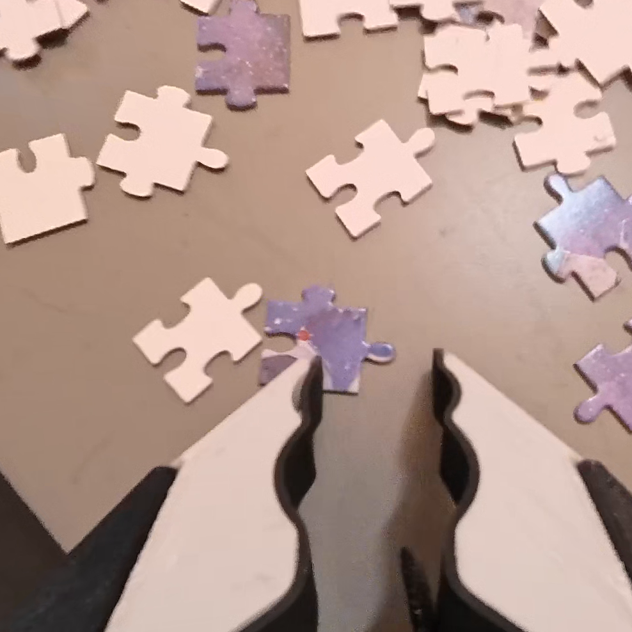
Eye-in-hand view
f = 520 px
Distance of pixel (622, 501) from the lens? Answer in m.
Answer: 0.074
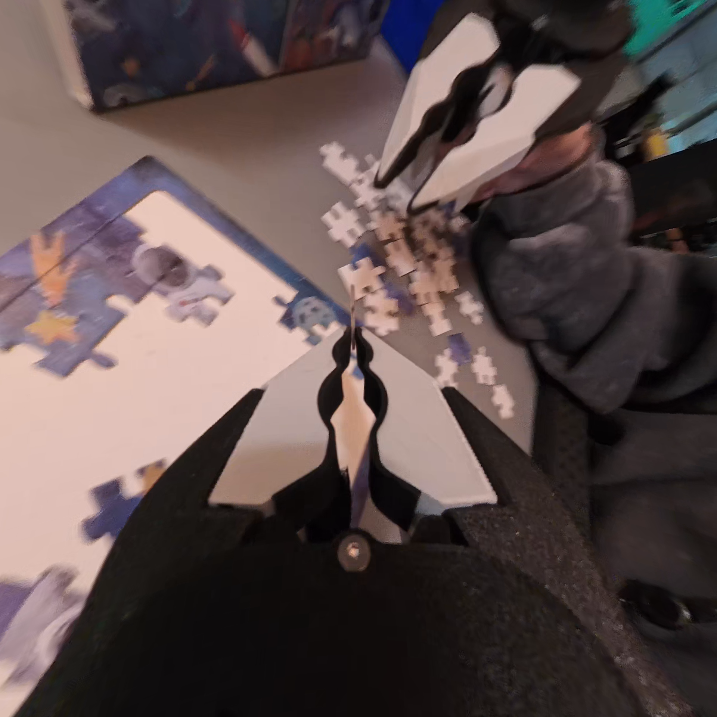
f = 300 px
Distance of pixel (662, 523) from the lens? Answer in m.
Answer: 0.303
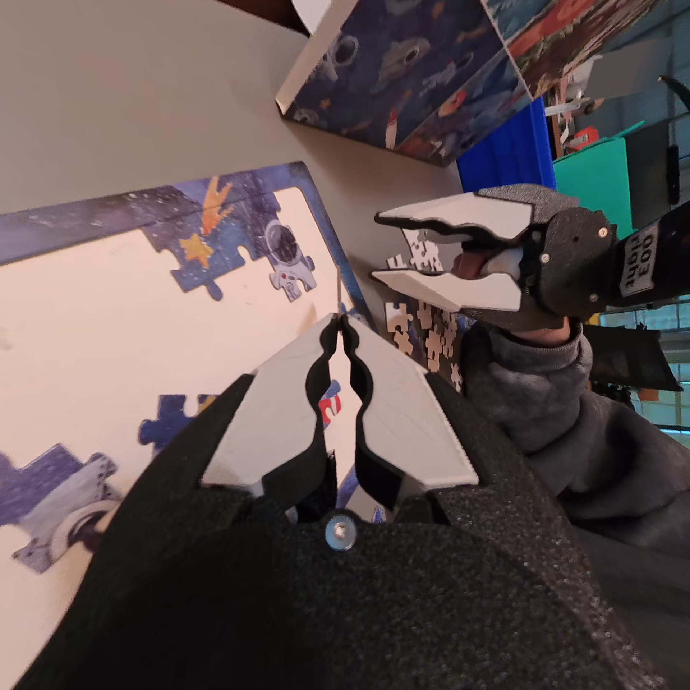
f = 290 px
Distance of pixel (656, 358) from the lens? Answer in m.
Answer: 1.089
